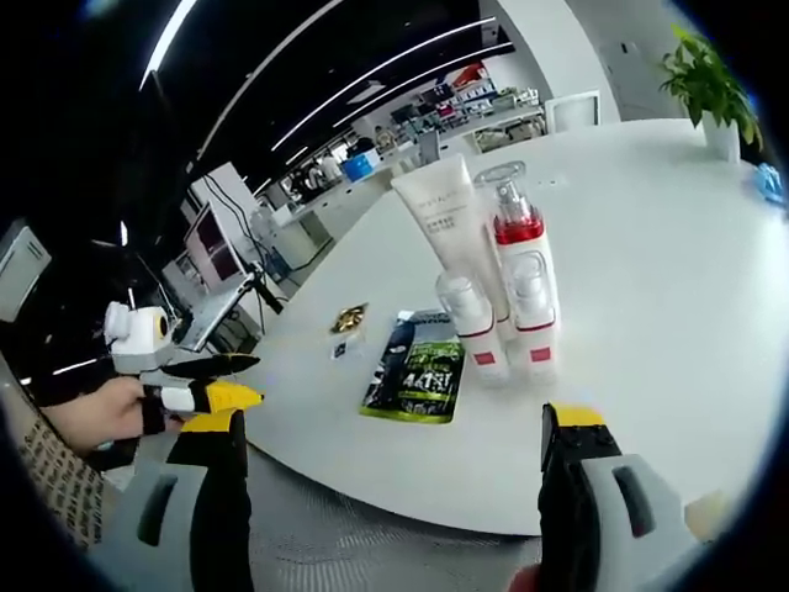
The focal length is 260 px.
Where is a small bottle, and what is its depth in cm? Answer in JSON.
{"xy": [464, 301], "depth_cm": 16.2}
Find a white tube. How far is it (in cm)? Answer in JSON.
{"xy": [437, 191], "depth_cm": 17.8}
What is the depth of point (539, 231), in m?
0.154
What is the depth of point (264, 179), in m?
4.739
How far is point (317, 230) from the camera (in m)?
3.616
